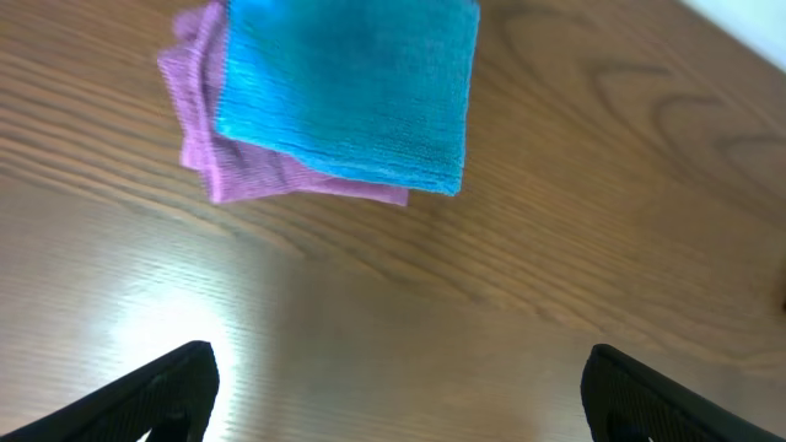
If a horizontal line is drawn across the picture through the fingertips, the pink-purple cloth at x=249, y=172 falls above it.
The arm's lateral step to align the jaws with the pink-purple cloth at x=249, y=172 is 8.9cm left.
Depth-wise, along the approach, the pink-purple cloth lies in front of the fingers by 16.2cm.
